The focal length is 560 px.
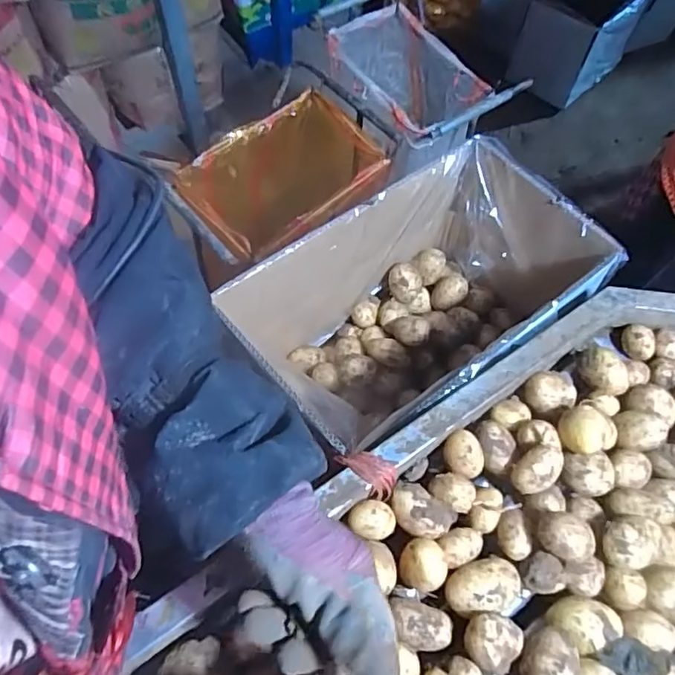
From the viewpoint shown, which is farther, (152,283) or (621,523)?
(621,523)

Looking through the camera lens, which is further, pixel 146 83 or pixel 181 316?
pixel 146 83

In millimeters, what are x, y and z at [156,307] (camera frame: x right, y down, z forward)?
(-112, -19, 343)

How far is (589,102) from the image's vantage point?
1905 millimetres

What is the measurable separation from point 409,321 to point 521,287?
7.54 inches

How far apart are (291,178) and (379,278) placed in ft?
1.808

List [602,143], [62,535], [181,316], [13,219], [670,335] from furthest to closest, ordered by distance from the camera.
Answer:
[602,143] > [670,335] > [181,316] > [13,219] > [62,535]

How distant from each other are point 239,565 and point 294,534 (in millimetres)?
136

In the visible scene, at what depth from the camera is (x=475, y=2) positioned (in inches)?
67.45

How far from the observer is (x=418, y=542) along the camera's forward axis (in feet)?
1.577

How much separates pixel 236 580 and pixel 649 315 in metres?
0.509

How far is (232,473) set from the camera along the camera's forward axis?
0.315m

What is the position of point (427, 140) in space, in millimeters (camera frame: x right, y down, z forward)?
(141, -311, 877)

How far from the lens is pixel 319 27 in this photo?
6.648ft

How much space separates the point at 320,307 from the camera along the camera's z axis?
30.69 inches

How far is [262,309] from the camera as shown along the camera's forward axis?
0.683m

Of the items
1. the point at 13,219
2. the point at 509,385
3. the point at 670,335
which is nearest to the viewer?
the point at 13,219

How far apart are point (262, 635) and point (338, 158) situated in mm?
1054

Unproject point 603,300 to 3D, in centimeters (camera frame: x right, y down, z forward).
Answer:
(28.9, -4.0, 60.4)

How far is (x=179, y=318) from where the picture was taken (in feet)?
1.107

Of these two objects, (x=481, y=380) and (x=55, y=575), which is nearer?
(x=55, y=575)

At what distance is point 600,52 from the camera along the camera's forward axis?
1.727 m

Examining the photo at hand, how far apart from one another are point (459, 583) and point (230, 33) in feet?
6.198
